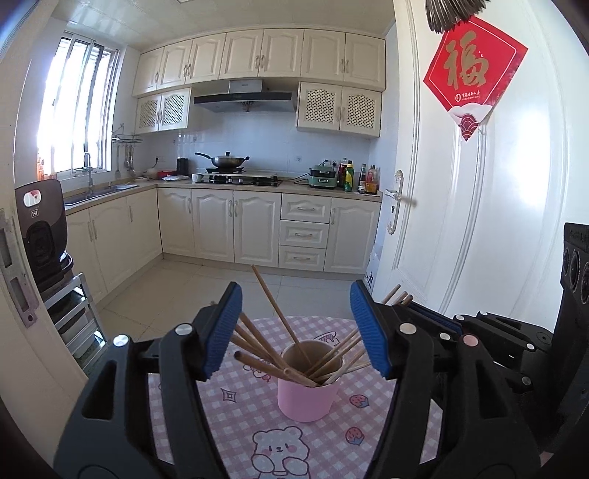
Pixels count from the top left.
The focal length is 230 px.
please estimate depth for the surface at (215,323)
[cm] roughly 8.3 cm
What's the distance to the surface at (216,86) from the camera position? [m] roughly 1.747 m
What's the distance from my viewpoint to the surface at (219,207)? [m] roughly 1.829 m
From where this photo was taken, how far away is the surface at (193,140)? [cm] roughly 216.0 cm
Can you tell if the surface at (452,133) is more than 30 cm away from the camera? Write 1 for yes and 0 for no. 1
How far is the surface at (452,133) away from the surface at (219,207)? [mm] roughly 1730 mm
